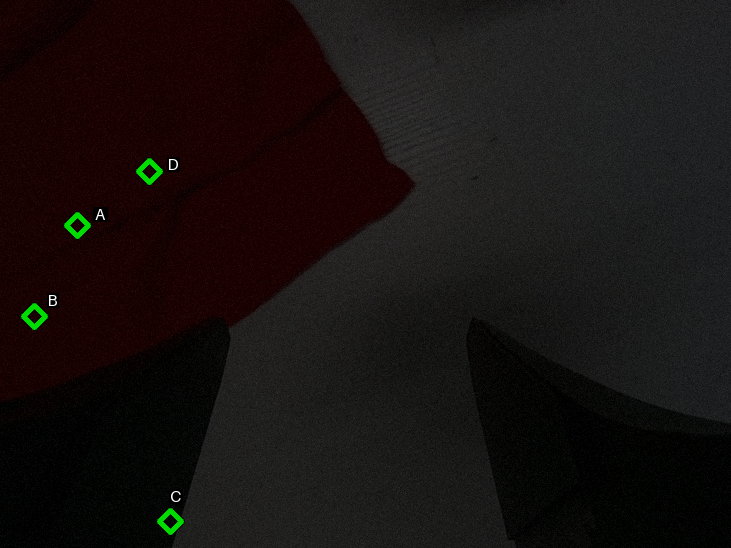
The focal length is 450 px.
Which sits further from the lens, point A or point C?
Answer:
point A
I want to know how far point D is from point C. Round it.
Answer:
21cm
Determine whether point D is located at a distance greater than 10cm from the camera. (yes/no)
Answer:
yes
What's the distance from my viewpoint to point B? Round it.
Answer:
28cm
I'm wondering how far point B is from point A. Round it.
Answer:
7cm
